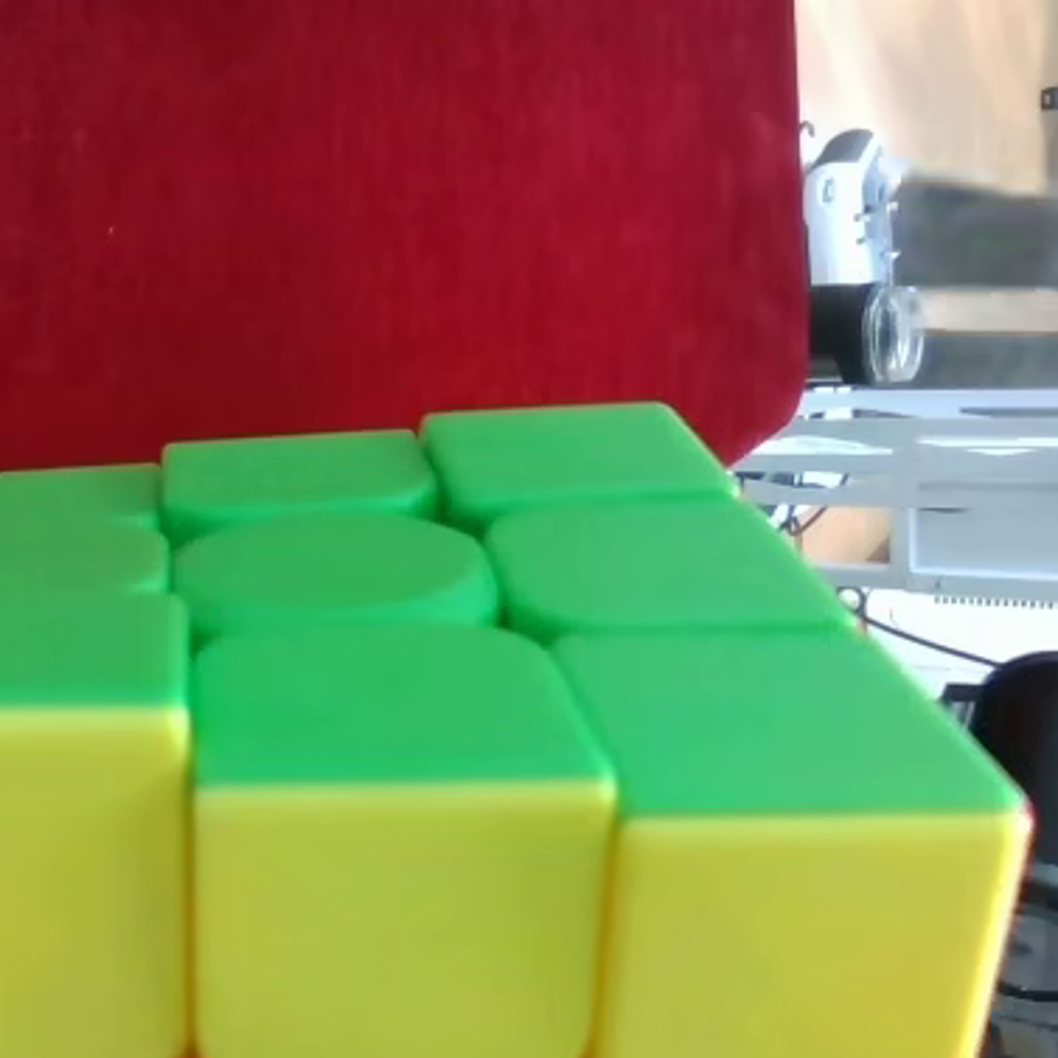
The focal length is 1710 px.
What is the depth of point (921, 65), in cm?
318.6
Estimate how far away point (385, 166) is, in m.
0.539
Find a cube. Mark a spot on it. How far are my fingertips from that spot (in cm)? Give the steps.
Where the fingertips would meet: pixel (333, 1052), depth ~ 12.0 cm
Cube: pixel (405, 792), depth ~ 7.0 cm
Forward = object depth - fingertip depth = 7.0 - 12.0 = -5.0 cm
Right of the fingertips ~ 0.1 cm
Down from the fingertips ~ -2.2 cm
Distance = sqrt(forward**2 + right**2 + down**2) = sqrt((-5.0)**2 + 0.1**2 + (-2.2)**2) = 5.5 cm
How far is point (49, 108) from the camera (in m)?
0.415
